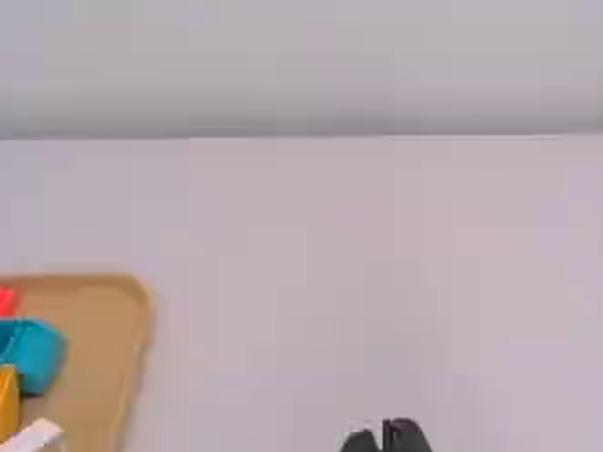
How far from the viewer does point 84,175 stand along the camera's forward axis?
1.730 feet

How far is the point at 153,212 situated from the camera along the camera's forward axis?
0.484 m

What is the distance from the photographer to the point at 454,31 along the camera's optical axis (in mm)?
541

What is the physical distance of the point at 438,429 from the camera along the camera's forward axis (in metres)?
0.325

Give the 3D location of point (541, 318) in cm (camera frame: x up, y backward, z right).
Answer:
(-5.0, -37.8, 13.1)

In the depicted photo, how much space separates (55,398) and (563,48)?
436 millimetres

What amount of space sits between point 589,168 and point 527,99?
0.306 feet

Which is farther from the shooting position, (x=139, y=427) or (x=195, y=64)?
(x=195, y=64)

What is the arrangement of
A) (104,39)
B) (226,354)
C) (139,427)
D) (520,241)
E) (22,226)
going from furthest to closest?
(104,39), (22,226), (520,241), (226,354), (139,427)

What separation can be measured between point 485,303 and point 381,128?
237 mm

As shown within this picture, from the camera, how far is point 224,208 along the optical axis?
1.585 ft

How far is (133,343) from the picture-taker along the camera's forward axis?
1.236 ft

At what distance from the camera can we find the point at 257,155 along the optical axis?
54.1 cm

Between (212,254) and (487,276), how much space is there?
16.6 cm

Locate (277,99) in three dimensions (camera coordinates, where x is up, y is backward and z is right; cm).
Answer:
(10.3, -58.1, -1.8)

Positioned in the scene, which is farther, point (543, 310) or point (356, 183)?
point (356, 183)

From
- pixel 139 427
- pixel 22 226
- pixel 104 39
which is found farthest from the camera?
pixel 104 39

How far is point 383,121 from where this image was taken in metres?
0.586

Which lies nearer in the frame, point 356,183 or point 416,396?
point 416,396

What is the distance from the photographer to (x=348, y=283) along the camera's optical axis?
0.414m

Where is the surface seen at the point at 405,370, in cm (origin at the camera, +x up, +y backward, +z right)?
(-7.2, -35.5, 5.3)

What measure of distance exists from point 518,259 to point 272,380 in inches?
6.59
